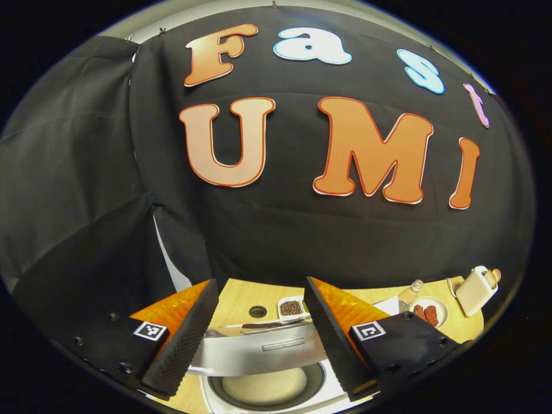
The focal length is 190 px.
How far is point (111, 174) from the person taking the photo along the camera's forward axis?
0.42m

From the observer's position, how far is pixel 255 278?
71.1 cm

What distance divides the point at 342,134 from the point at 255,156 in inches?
9.69

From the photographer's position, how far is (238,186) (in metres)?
0.55

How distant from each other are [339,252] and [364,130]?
429mm

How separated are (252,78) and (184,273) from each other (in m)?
0.98

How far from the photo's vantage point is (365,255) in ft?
1.81

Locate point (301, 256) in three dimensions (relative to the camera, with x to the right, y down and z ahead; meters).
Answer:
(0.088, 0.190, 0.605)

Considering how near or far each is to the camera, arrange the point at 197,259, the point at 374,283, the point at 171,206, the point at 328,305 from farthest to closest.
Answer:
the point at 197,259
the point at 171,206
the point at 374,283
the point at 328,305

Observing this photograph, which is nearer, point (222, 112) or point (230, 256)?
point (222, 112)

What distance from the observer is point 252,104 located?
42.8 cm

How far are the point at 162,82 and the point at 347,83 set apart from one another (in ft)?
2.16

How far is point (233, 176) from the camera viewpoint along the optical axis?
0.54 metres

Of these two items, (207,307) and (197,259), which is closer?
(207,307)

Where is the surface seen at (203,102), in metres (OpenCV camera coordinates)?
(-0.215, -0.375, 0.453)

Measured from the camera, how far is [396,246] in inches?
20.51

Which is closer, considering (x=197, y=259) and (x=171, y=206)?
(x=171, y=206)

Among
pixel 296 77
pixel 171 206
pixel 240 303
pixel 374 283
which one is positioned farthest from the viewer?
pixel 171 206

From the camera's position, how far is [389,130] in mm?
391

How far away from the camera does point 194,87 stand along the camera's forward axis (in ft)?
1.43

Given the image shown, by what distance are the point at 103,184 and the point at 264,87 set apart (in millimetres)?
599

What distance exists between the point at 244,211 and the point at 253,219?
0.04m

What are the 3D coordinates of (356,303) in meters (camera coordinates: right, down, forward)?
(0.056, 0.073, 0.099)
